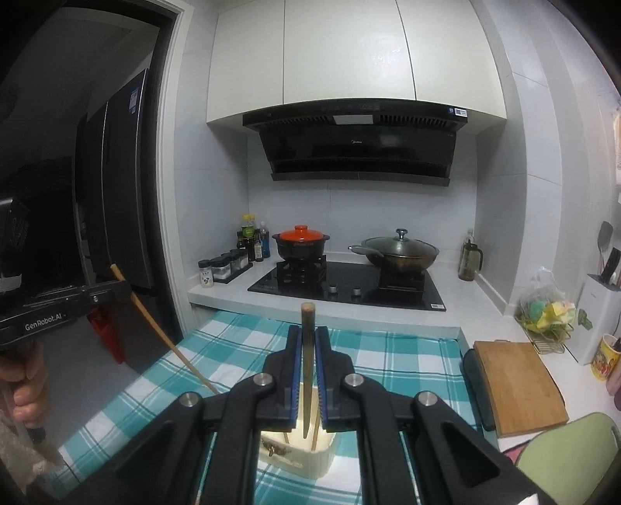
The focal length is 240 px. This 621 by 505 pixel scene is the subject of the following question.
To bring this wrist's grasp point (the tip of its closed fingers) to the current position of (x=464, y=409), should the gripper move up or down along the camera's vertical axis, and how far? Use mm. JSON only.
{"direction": "down", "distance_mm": 285}

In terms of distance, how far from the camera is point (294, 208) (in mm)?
1253

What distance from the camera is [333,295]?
85.4 cm

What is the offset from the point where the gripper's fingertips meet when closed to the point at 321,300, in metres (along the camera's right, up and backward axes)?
(0.049, -0.073, -0.693)

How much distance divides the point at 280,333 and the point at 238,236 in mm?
662

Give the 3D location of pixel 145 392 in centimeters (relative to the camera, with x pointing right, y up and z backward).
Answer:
(-40.8, -31.3, -44.1)

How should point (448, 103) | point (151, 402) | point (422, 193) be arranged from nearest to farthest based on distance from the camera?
point (151, 402) < point (448, 103) < point (422, 193)

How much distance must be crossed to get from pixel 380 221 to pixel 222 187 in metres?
0.797

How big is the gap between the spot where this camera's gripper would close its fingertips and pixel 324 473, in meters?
0.356

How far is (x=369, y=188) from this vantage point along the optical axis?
3.635ft

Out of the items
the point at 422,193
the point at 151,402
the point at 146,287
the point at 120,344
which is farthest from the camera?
the point at 120,344

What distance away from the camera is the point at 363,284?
0.940 m

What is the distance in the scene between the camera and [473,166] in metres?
0.896

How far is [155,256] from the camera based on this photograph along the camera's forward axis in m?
0.804

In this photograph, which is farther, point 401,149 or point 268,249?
point 268,249

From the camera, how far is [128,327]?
1.122 meters

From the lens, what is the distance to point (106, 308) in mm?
1196

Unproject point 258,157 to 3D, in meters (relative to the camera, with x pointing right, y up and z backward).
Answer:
(-0.268, 0.620, -1.216)

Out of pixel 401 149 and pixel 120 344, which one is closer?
pixel 401 149

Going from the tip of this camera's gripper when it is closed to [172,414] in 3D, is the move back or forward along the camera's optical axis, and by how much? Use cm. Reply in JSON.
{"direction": "back", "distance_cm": 7.9}

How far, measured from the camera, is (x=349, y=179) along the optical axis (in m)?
1.099

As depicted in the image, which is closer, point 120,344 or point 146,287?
point 146,287

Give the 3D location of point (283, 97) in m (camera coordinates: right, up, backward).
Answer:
(-0.087, 0.650, -0.732)

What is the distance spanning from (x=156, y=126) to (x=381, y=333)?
3.495ft

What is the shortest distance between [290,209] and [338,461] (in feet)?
3.805

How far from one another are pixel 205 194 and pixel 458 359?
1.130 meters

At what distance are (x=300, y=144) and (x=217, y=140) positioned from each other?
0.393 meters
